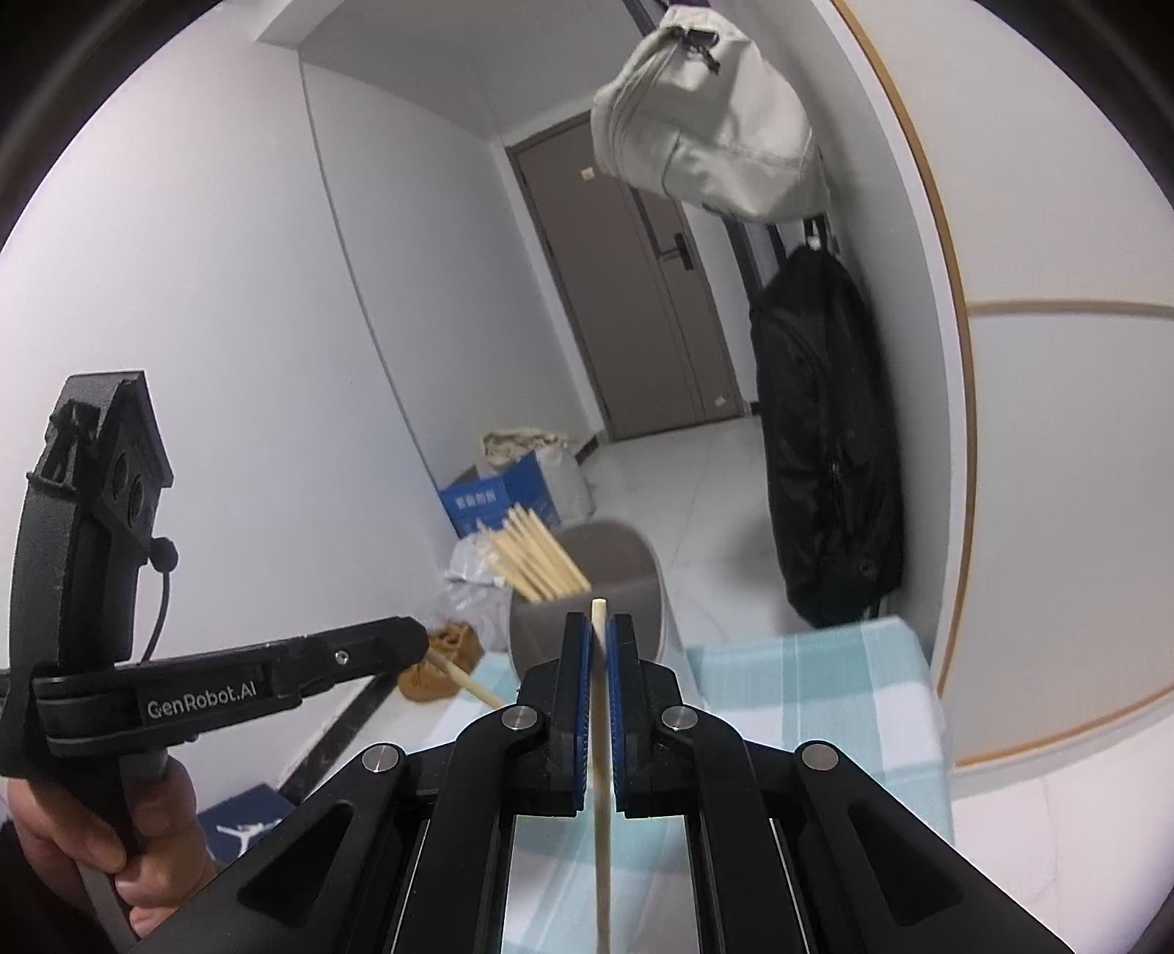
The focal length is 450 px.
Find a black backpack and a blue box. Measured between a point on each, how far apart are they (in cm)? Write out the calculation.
Black backpack: at (829, 425), depth ≈ 40.0 cm
Blue box: at (486, 498), depth ≈ 145.8 cm
Gap in the image plane ≈ 60.1 cm
Depth gap = 145.8 - 40.0 = 105.8 cm
Total distance = √(gap in the image plane² + depth gap²) = √(60.1² + 105.8²) = 121.7 cm
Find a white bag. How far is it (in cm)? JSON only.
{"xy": [666, 133], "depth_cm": 30.0}
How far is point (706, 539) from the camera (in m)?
1.417
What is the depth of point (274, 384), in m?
0.960
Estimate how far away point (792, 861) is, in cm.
5.3
